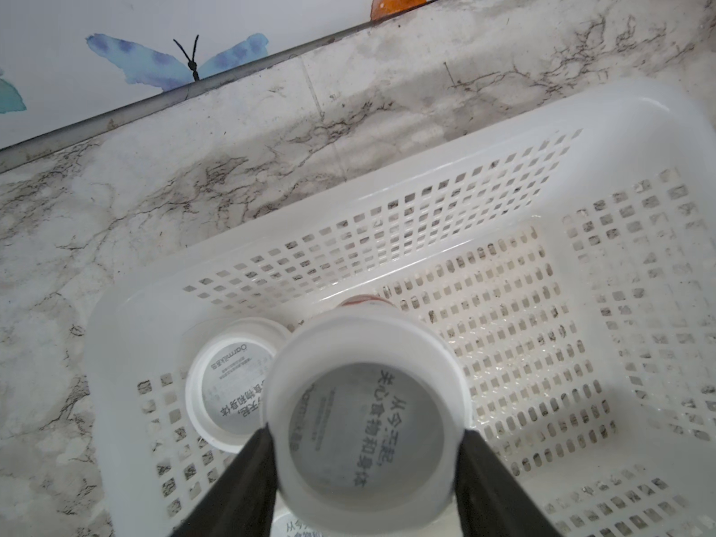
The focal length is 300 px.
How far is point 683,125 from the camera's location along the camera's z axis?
15.5 cm

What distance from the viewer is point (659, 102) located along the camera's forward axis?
0.16m

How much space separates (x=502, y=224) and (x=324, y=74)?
8.04 inches

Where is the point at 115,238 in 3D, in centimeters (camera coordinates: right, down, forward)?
(-21.4, -2.5, 27.0)

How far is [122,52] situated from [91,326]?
0.22 meters

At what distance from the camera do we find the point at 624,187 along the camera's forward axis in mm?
183

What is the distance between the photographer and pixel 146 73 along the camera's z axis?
274 mm

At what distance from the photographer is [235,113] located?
280 millimetres

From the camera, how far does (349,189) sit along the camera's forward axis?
0.16 metres

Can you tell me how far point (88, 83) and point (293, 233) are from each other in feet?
0.85

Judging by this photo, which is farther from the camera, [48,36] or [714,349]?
[48,36]

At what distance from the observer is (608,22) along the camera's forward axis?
274 mm

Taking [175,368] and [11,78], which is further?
[11,78]

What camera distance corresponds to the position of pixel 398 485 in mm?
86

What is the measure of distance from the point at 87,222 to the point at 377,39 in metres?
0.30

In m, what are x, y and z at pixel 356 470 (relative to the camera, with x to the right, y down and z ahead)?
(0.000, 0.056, 0.087)

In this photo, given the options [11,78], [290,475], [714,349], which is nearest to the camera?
[290,475]

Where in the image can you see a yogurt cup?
[367,372]
